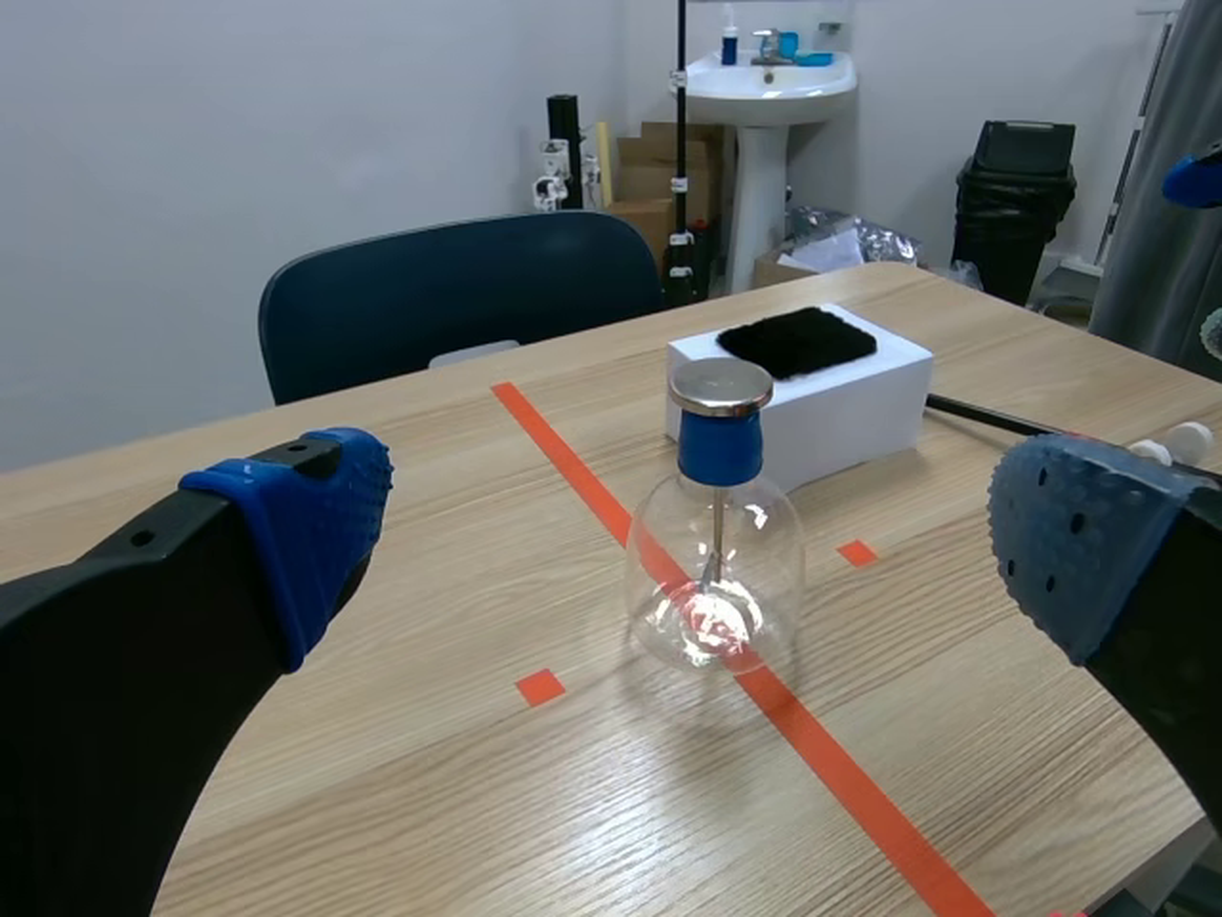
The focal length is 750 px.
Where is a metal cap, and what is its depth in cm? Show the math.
Position in the image: (722, 386)
Opposite edges: (671, 387), (772, 387)
Size in pixels = 772 − 671 = 101 px
True size ≈ 4.5 cm
Depth = focal length × true size / size in pixels = 750 × 4.5 / 101 = 33.4 cm
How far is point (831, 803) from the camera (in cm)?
33.6
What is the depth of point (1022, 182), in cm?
222.8
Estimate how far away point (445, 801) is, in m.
0.340
